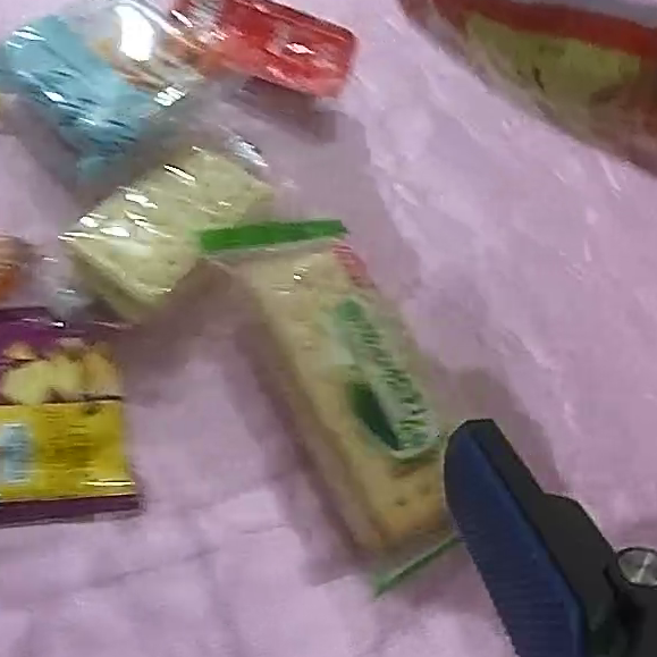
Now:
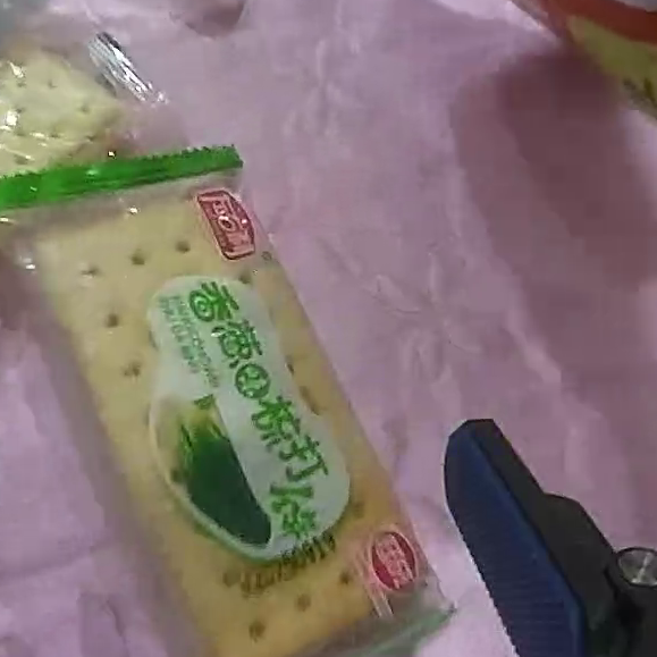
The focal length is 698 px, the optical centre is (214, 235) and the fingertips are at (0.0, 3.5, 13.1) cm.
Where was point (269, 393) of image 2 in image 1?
[391, 364]
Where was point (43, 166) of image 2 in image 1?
[230, 224]
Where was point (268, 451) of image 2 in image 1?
[395, 396]
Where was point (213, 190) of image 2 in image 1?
[340, 245]
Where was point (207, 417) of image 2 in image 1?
[359, 375]
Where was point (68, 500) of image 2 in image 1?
[250, 447]
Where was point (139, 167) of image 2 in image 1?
[288, 228]
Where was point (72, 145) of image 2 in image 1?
[244, 211]
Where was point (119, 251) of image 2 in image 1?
[294, 278]
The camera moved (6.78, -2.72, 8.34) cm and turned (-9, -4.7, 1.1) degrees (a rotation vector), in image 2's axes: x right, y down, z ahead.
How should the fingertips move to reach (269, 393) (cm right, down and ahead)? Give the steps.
Match in image 1: (391, 364)
Lens distortion: small
Corrected for the turn = (391, 364) rotated by (9, 4.7, -1.1) degrees = (451, 251)
Shift in x = 451 - 269 = 182 px
Pixels from centre = 451 - 214 = 237 px
Depth = (focal length × move right - pixels from centre × move ahead) / shift = (698 × 6.78 - 237 × 8.34) / 182 = (4732.44 - 1976.58) / 182 = 2755.86 / 182 = 15.1 cm
Right of the camera = (x - centre x) × depth / focal length = (269 - 214) × 15.1 / 698 = 1.2 cm
Down from the camera = (y - centre y) × depth / focal length = (393 - 235) × 15.1 / 698 = 3.4 cm
From the fingertips = (right, down, depth) - fingertips = (1.2, 3.4, 15.1) - (0.0, 3.5, 13.1) = (1.2, -0.1, 2.0) cm
Between the fingers? no
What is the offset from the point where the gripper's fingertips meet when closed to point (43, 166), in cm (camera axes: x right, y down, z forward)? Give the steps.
Match in image 1: (230, 224)
Lens distortion: small
Corrected for the turn = (230, 224) rotated by (9, 4.7, -1.1) degrees = (287, 112)
Shift in x = 287 - 43 = 244 px
Pixels from centre = 287 - 214 = 73 px
Depth = (focal length × move right - pixels from centre × move ahead) / shift = (698 × 6.78 - 73 × 8.34) / 244 = (4732.44 - 608.82) / 244 = 4123.62 / 244 = 16.9 cm
Right of the camera = (x - centre x) × depth / focal length = (43 - 214) × 16.9 / 698 = -4.1 cm
Down from the camera = (y - centre y) × depth / focal length = (166 - 235) × 16.9 / 698 = -1.7 cm
From the fingertips = (right, down, depth) - fingertips = (-4.1, -1.7, 16.9) - (0.0, 3.5, 13.1) = (-4.1, -5.2, 3.8) cm
Between the fingers? no
